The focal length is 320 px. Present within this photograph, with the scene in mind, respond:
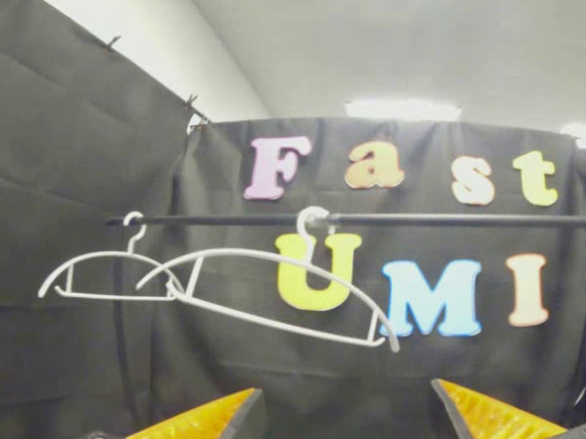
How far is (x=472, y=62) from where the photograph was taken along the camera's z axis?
2.04 m

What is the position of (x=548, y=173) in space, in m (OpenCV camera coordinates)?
(0.890, -0.202, 0.845)

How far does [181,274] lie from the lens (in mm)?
1249

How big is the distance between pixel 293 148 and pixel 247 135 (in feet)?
0.85

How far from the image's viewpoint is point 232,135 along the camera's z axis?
1.49 metres

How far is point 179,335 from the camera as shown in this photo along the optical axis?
1123mm

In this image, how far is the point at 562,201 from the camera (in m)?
0.80

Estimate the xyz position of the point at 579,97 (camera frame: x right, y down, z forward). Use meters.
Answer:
(2.636, -1.404, 1.870)

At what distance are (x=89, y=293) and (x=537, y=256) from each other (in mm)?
1598

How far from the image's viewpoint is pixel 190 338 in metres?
1.11

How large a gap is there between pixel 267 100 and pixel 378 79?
1234 mm

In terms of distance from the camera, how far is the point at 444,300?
3.211 ft

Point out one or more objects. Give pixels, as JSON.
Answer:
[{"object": "black rail", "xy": [363, 219]}]

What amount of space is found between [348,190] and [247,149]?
529 millimetres

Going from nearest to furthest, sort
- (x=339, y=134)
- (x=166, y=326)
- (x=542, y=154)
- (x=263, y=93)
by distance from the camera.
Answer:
(x=542, y=154)
(x=166, y=326)
(x=339, y=134)
(x=263, y=93)

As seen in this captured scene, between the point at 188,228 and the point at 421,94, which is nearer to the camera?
the point at 188,228

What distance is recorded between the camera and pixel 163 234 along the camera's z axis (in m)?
1.34

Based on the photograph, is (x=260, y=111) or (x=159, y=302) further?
(x=260, y=111)
